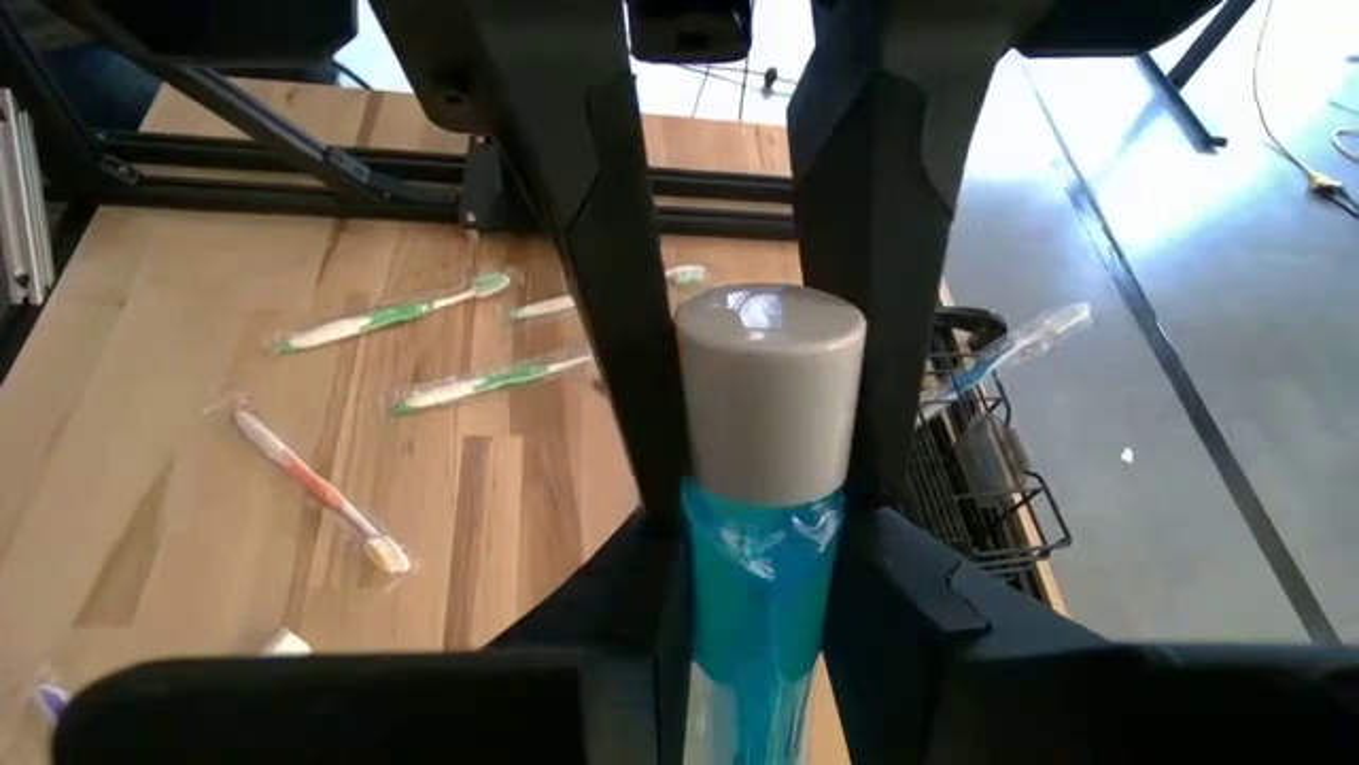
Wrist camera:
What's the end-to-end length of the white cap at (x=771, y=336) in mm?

about 27 mm

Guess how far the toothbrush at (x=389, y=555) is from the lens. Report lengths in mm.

about 456 mm

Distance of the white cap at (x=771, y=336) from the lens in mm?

about 75 mm

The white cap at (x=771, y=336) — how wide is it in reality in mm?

about 19 mm

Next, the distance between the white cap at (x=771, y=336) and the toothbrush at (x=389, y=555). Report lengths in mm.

about 452 mm

